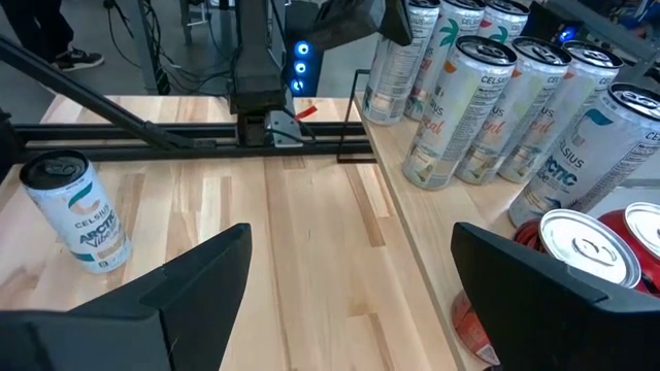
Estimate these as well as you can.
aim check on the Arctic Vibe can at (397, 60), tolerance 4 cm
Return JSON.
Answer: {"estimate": false}
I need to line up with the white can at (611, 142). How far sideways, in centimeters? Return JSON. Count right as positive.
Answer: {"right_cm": 21.1}
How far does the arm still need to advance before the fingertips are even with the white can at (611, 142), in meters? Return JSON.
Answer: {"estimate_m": 0.159}
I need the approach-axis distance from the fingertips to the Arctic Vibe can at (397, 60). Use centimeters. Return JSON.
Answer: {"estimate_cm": 31.8}
